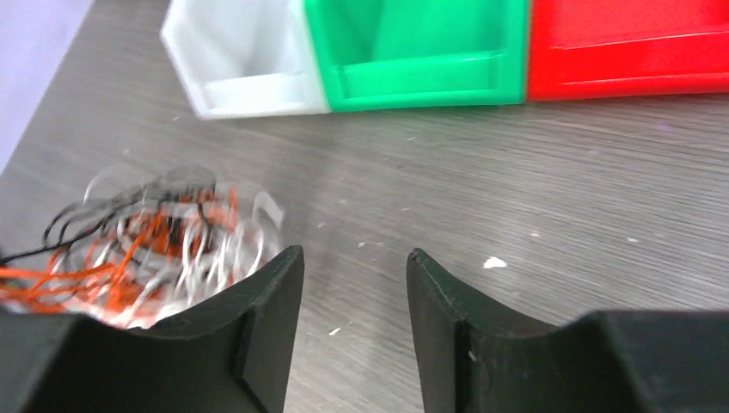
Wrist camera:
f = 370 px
Would the gripper be moving away from the green bin located at (x=456, y=68) if it traveled left? Answer: yes
The green bin located at (x=456, y=68) stays put; if you carried the white bin located at (x=236, y=42) there, would you move it right or left across the image? Answer: right
Moving forward 0.14 metres, would the gripper's fingertips stop short of the white bin located at (x=236, y=42)? Answer: yes
Benchmarked against the green bin located at (x=456, y=68), is the white bin located at (x=236, y=42) farther or closer from the viewer's standpoint? Answer: farther
